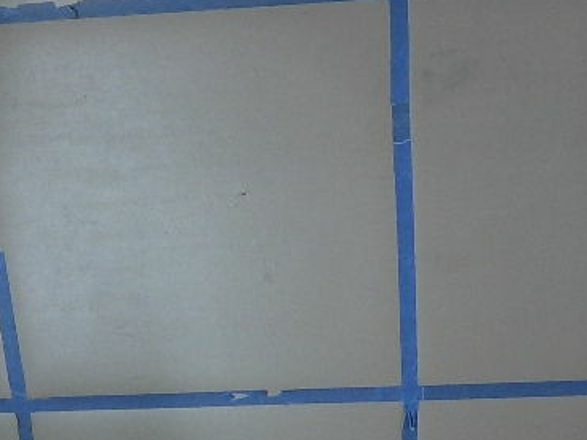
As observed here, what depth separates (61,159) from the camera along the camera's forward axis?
0.438 m

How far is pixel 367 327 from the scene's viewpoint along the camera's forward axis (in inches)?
17.60

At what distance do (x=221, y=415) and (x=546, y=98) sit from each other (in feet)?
0.892

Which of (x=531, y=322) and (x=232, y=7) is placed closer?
(x=232, y=7)

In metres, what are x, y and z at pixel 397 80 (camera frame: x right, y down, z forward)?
(0.058, -0.077, 0.410)

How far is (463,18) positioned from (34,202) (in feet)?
0.879

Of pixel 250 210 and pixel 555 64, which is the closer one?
pixel 555 64

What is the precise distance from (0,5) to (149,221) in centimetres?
14.6

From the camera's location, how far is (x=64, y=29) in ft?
1.374

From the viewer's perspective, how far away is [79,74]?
1.392ft

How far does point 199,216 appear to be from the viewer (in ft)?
1.440

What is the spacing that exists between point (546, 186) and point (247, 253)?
17.7 centimetres

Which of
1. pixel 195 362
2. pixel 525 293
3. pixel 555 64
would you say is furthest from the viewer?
pixel 195 362

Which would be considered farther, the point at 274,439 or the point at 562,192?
the point at 274,439

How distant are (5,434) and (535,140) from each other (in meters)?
0.375

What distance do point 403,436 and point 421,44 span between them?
0.238 meters

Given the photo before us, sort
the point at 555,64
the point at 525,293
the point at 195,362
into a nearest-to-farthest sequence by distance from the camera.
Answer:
1. the point at 555,64
2. the point at 525,293
3. the point at 195,362

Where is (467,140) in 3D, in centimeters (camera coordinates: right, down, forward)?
(9.8, -4.5, 41.4)

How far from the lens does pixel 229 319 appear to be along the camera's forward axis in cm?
45.3

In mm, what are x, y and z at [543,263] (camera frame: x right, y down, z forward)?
(145, 25, 428)

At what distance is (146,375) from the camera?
467 mm

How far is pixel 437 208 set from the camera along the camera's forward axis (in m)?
0.425

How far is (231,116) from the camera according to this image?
423 millimetres
